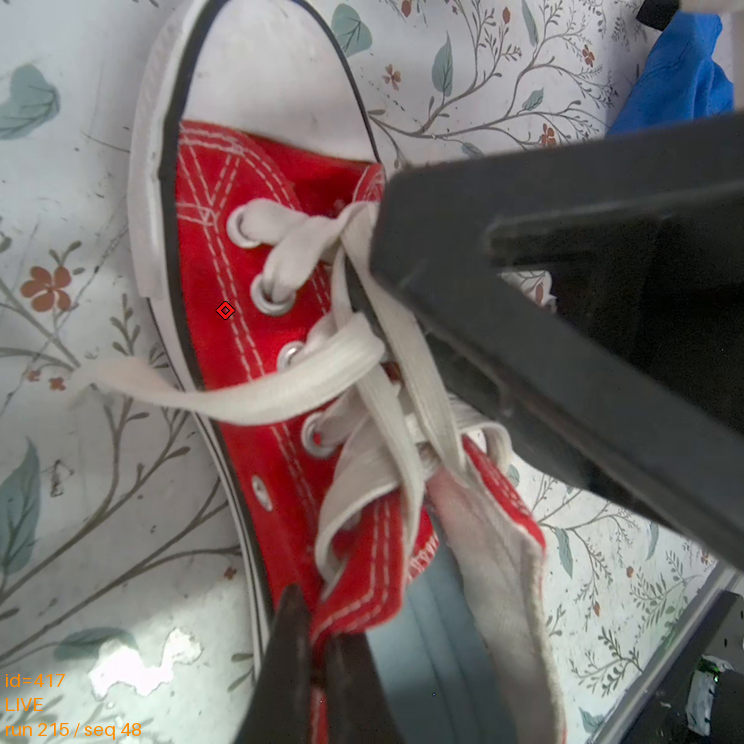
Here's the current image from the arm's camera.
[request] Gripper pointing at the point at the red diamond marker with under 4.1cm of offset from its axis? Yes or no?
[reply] no
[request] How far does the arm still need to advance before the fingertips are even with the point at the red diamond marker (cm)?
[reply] 2.9cm more.
